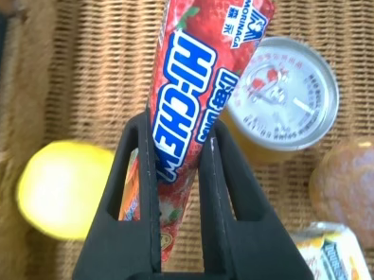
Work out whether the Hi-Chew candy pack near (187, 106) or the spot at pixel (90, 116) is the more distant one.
the spot at pixel (90, 116)
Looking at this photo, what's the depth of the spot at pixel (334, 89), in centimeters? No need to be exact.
about 17 centimeters
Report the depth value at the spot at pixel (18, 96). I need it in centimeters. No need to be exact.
about 18 centimeters
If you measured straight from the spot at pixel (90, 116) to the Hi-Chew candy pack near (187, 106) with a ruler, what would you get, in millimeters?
about 160 millimeters
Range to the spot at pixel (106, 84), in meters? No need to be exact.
about 0.25 meters
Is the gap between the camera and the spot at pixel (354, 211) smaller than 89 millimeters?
no
